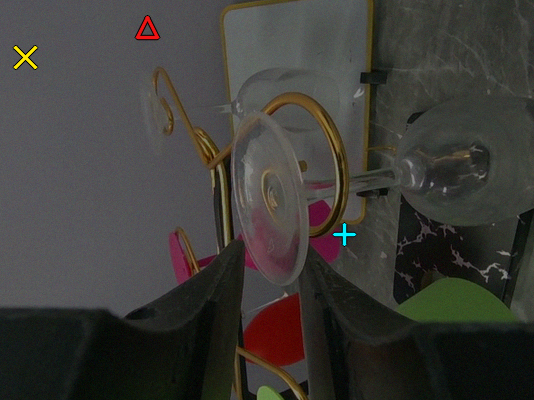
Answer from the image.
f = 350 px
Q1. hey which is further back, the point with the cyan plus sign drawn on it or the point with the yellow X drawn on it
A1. The point with the cyan plus sign drawn on it.

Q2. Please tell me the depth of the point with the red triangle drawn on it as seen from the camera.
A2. 46.9 centimetres.

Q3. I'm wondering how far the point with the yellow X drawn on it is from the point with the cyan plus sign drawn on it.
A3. 50.7 centimetres.

